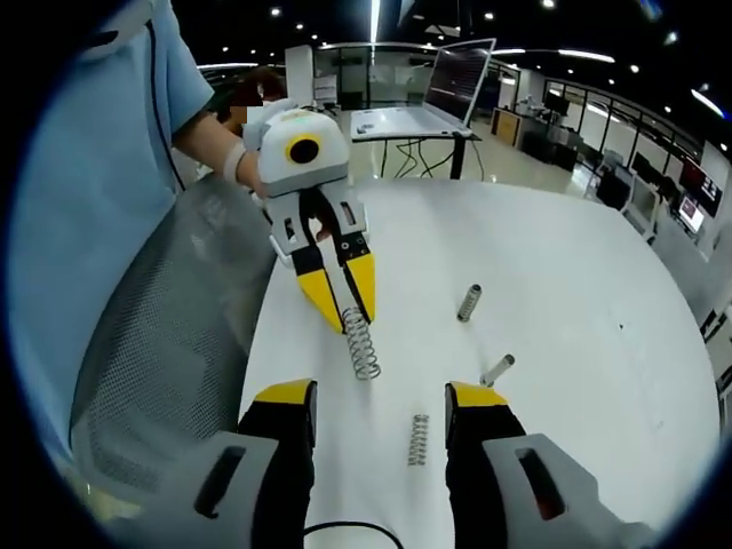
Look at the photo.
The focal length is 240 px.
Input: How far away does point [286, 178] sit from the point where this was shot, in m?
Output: About 0.177 m.
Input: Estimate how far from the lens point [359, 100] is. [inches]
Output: About 181.8 in.
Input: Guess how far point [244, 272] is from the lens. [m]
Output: About 0.320 m.
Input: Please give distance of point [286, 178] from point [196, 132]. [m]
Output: About 0.206 m.
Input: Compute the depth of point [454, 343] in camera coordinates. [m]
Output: About 0.266 m.
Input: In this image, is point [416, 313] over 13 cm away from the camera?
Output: Yes.
